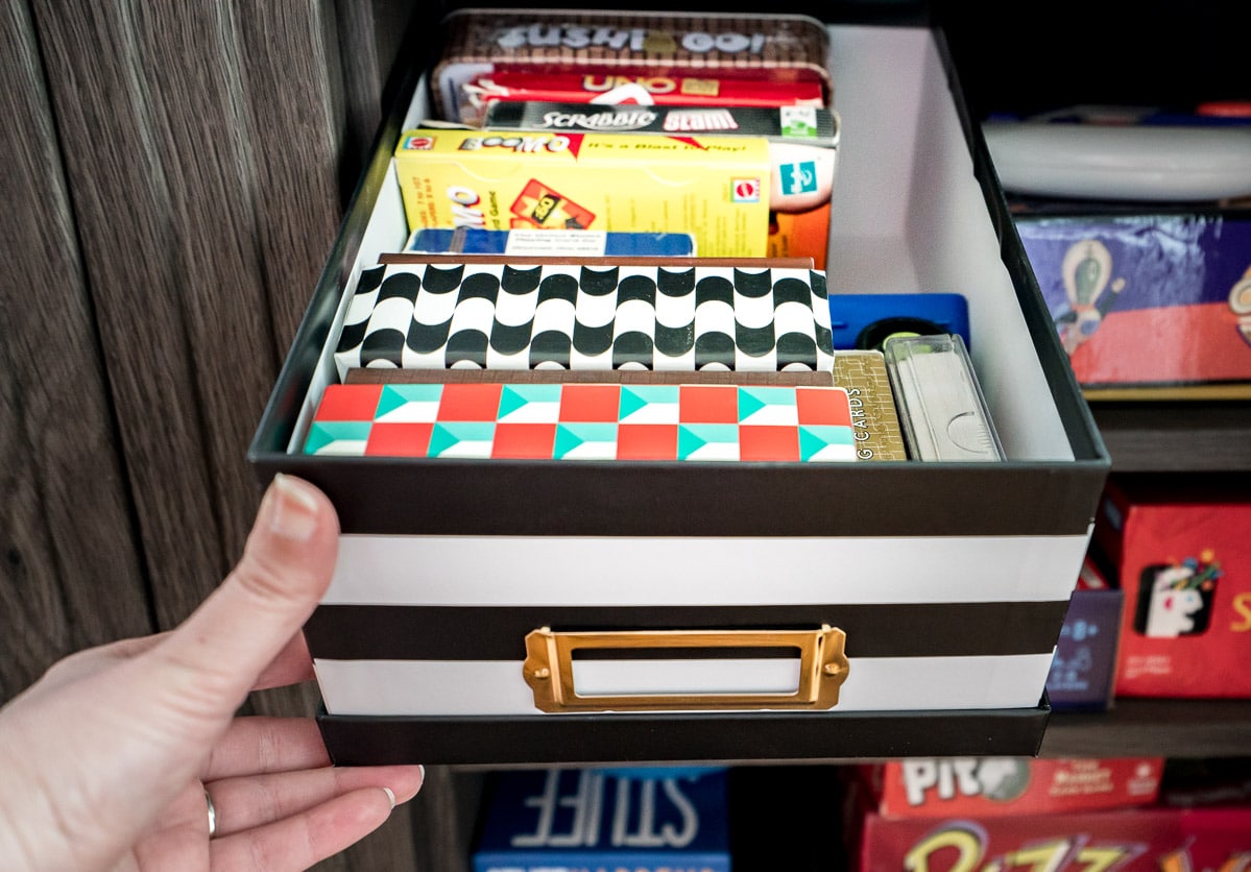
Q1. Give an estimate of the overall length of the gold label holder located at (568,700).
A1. 8.2 cm

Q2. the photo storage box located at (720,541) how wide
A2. 19.6 cm

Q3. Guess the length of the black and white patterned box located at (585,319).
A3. 12.8 cm

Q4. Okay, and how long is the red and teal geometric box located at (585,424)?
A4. 13.0 cm

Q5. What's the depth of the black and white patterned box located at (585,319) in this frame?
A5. 37.2 cm

